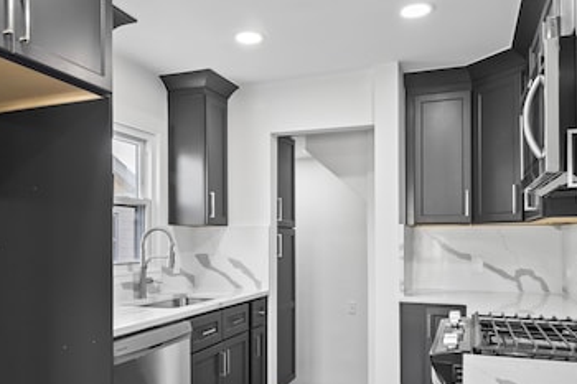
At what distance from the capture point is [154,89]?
3637 mm

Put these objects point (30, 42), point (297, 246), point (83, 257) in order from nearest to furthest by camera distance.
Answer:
point (30, 42) < point (83, 257) < point (297, 246)

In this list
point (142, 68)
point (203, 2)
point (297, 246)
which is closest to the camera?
point (203, 2)

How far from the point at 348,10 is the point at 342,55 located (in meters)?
0.63

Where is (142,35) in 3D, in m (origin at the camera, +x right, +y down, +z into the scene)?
(-0.81, -0.86, 3.00)

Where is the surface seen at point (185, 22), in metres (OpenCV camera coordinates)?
(-0.54, -0.87, 2.84)

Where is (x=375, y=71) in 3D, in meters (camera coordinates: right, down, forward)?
(0.57, -0.79, 3.63)

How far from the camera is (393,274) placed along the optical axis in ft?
11.1

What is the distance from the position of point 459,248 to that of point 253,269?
1.50m

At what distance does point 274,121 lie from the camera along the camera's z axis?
387cm

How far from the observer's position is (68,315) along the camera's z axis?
205 centimetres

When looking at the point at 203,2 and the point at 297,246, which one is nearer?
the point at 203,2

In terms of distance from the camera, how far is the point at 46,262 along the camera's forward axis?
2106 millimetres

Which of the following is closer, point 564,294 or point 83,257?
point 83,257

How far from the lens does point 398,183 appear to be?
11.4 feet

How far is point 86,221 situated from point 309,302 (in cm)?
285

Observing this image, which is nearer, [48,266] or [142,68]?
[48,266]

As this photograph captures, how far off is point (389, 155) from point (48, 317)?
7.53 feet

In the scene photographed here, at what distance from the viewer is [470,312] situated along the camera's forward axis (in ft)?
9.08

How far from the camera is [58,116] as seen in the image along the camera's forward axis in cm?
214

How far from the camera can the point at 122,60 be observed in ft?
10.9

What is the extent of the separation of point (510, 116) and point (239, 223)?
6.38 ft

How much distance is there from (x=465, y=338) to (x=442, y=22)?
1.73 meters
